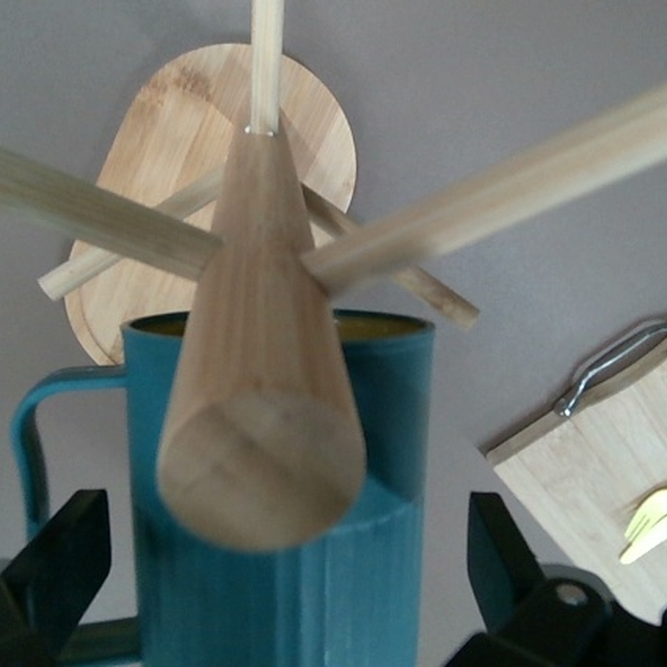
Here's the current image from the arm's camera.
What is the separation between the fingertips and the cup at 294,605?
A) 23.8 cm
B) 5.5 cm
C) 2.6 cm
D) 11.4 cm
B) 5.5 cm
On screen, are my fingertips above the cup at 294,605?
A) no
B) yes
B) yes
